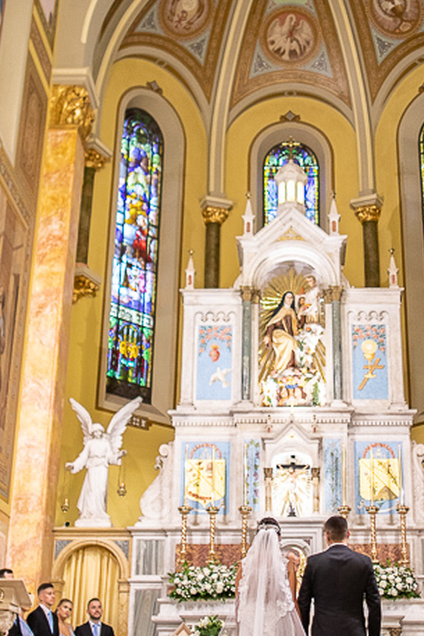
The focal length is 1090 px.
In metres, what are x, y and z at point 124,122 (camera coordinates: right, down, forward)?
(-1.63, -3.67, 20.63)

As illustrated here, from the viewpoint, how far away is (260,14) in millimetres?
21222

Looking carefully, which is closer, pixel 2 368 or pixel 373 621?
pixel 373 621

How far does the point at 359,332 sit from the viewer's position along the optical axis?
1761cm

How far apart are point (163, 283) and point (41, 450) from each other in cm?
680

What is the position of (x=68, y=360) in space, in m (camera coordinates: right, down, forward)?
(-2.23, 0.66, 17.34)

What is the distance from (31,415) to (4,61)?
14.9 ft

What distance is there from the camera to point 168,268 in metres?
20.5

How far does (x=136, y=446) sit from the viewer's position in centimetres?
1873

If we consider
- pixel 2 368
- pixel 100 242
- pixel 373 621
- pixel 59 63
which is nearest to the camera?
pixel 373 621

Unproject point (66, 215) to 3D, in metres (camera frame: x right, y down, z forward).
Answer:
(-2.04, -1.44, 15.51)

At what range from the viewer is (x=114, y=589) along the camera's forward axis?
15.0 meters

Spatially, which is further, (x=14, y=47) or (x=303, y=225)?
(x=303, y=225)

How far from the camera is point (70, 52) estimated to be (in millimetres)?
16179

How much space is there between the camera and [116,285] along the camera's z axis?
64.2 ft

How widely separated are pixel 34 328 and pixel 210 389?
363 cm

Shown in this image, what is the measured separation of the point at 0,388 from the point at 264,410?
4.87m

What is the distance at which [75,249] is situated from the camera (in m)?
16.3

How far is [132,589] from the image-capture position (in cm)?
1479

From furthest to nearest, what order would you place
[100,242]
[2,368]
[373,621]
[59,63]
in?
[100,242], [59,63], [2,368], [373,621]

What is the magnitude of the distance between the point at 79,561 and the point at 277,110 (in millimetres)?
10770

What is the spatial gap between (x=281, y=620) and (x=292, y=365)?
10841mm

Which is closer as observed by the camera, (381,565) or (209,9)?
(381,565)
